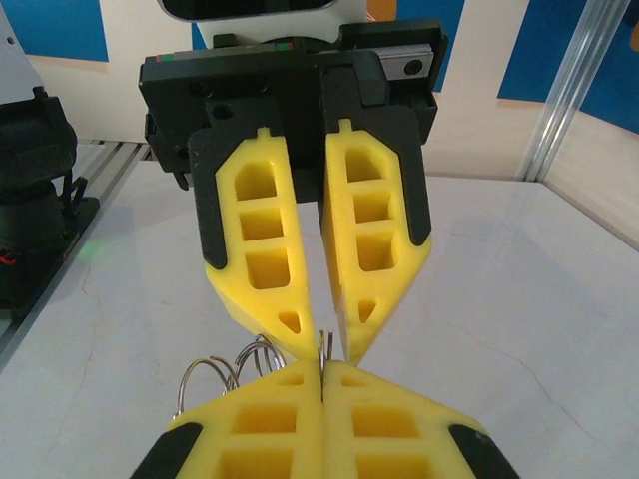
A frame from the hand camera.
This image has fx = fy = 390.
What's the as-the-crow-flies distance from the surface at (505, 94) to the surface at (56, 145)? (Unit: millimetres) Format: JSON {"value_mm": 693}
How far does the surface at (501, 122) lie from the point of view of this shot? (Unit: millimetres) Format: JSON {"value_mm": 727}
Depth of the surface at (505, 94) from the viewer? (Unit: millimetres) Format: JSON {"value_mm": 698}
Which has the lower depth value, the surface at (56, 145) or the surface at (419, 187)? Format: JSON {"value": "surface at (419, 187)"}
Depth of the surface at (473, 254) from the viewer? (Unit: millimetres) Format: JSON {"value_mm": 484}
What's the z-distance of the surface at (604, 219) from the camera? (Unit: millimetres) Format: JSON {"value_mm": 634}
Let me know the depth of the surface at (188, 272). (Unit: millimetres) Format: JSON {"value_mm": 392}
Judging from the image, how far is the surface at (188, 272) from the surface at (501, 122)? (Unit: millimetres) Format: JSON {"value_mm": 632}
